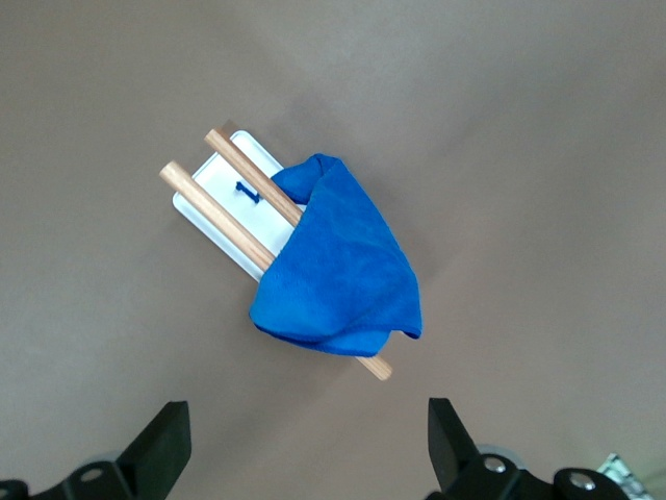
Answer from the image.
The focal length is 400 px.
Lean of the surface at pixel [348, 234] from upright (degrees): 35
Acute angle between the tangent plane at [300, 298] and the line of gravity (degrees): 75
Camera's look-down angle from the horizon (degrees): 78
